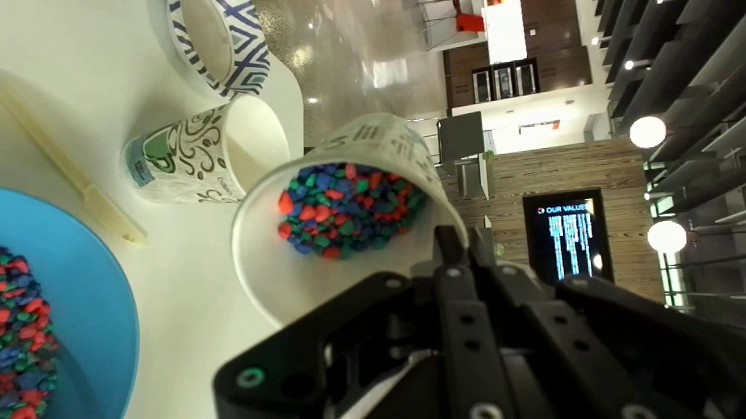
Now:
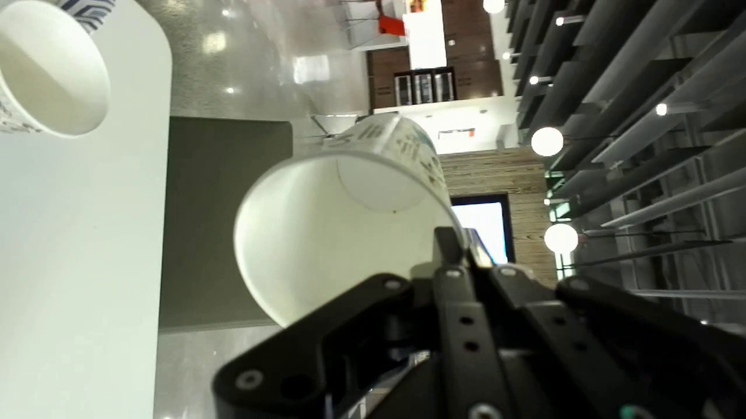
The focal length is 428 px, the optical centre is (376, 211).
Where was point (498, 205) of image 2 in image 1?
[589, 201]
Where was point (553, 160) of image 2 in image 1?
[653, 151]
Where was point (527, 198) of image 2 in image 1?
[624, 193]
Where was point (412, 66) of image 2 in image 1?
[491, 61]
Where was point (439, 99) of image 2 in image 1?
[520, 92]
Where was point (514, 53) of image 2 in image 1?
[604, 37]
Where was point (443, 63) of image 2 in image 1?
[523, 54]
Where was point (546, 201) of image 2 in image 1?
[646, 196]
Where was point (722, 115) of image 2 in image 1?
out of view
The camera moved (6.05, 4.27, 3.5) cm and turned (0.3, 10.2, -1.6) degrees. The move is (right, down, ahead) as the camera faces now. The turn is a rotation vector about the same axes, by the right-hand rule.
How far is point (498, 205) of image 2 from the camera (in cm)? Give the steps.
In image 1: (589, 201)
Lens distortion: small
With the camera's turn undone = (589, 201) rotated by (-0.3, -10.2, 1.6) degrees = (501, 208)
Shift in x = 501 - 498 = 3 px, too small to triangulate
Depth ~ 539.9 cm
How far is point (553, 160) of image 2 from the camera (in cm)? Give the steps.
In image 1: (653, 151)
Lens distortion: small
With the camera's turn undone = (653, 151) rotated by (-0.3, -10.2, 1.6) degrees = (556, 165)
Shift in y = 165 - 160 = 5 px, too small to triangulate
Depth ~ 535.0 cm
